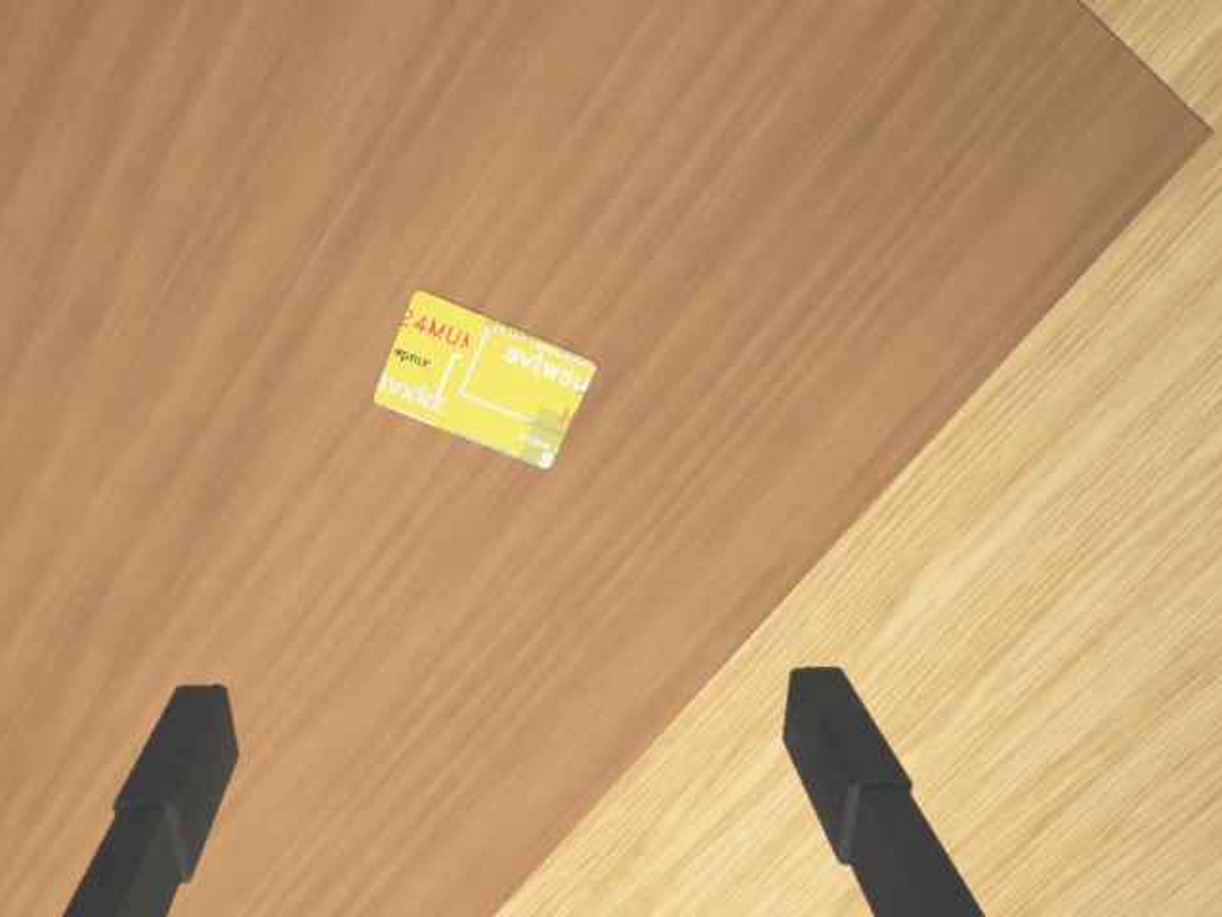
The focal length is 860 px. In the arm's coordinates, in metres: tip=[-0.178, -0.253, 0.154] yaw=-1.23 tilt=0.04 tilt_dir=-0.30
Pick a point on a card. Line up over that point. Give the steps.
Card: at (484, 381)
Spot straight below the gripper: (486, 389)
Offset right in the picture ~ -0.001 m
Offset up in the picture ~ 0.003 m
Picture right, in the arm's axes = (cos(yaw), sin(yaw)) = (cos(-1.23), sin(-1.23)) = (0.334, -0.942)
Picture up, in the arm's axes = (-sin(yaw), cos(yaw)) = (0.942, 0.334)
Move = offset right * picture right + offset up * picture up = -0.001 * (0.334, -0.942) + 0.003 * (0.942, 0.334) = (0.002, 0.002) m
New position = tip + move = (-0.178, -0.253) + (0.002, 0.002) = (-0.176, -0.251) m
Distance to move = sqrt(0.002**2 + 0.002**2) = 0.003 m
Lined up before the move (within 0.02 m)? 0.003 < 0.02, so yes
